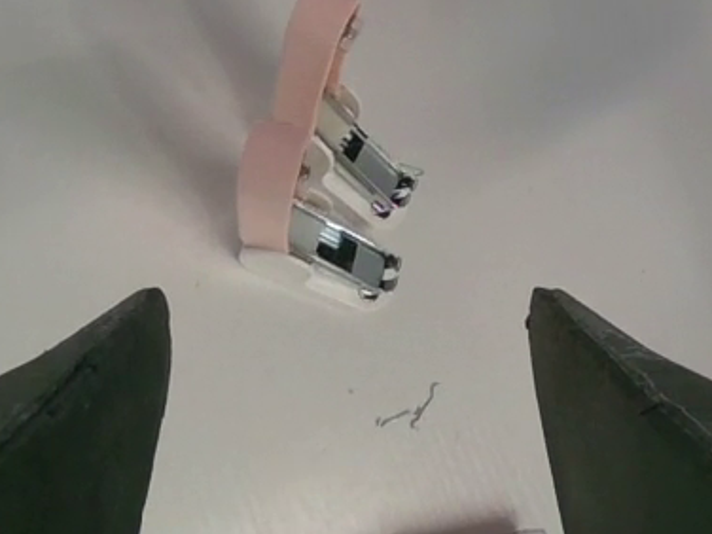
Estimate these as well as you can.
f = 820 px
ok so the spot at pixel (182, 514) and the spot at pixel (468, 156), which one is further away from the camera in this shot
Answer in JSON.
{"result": "spot at pixel (468, 156)"}
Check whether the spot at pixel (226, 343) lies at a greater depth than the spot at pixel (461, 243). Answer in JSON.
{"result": false}
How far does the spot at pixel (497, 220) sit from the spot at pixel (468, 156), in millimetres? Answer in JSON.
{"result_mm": 31}
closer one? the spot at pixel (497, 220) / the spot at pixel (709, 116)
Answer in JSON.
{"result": "spot at pixel (497, 220)"}
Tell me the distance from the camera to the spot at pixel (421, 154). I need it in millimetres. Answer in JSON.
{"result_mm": 335}
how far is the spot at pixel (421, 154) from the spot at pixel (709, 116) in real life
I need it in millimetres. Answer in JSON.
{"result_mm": 234}
